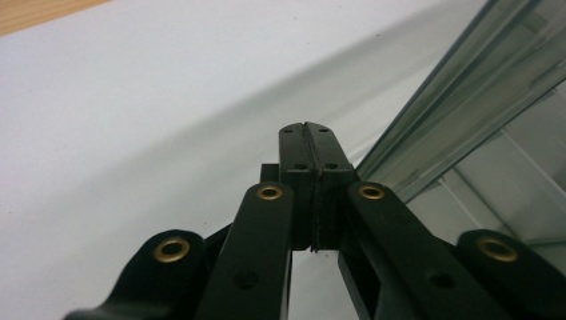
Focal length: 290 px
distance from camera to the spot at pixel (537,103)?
Approximately 166 mm.
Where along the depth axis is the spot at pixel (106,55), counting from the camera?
Approximately 180 mm.
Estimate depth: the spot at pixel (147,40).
188 mm.
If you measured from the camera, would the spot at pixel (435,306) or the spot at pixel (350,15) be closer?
Pretty sure it's the spot at pixel (435,306).
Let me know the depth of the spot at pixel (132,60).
Around 181 mm.
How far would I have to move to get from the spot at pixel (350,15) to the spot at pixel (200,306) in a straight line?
Estimated: 230 mm.
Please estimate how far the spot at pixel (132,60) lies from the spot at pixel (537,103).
About 244 mm apart.
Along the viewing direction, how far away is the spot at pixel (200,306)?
It's roughly 47 mm from the lens.
